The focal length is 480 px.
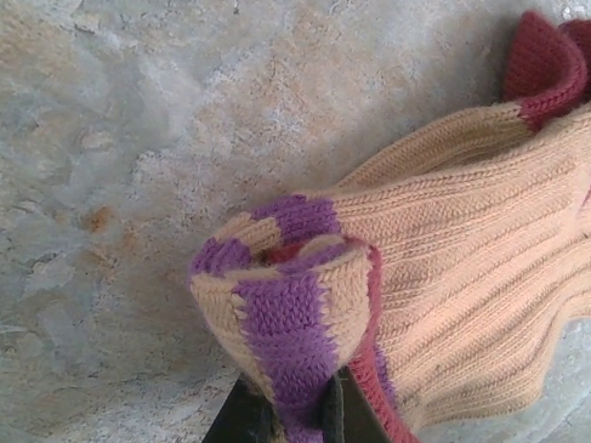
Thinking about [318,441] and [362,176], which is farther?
[362,176]

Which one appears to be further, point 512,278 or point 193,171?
point 512,278

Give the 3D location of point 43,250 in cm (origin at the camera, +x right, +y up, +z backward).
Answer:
(-4.4, -0.5, -8.1)

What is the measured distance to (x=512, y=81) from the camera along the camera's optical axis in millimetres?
115

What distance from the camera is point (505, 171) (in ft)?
0.308

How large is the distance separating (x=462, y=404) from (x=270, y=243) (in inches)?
3.21

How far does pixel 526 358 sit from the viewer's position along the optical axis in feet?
0.428

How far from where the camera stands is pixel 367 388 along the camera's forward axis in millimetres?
94

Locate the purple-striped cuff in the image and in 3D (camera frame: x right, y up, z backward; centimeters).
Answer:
[287,288], at (-0.1, -1.0, -6.9)

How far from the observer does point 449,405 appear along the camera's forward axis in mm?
130

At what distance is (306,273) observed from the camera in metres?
0.071

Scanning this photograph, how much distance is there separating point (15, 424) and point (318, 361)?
0.195 feet

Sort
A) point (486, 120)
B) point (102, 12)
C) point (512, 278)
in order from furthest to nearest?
point (512, 278), point (486, 120), point (102, 12)

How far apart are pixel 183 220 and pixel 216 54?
0.103 feet

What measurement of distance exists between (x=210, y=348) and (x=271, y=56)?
61 millimetres

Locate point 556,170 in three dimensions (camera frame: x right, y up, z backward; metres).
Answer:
(0.053, 0.010, -0.097)

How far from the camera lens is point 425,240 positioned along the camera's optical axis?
98 mm

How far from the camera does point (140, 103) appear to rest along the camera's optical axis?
3.21 inches
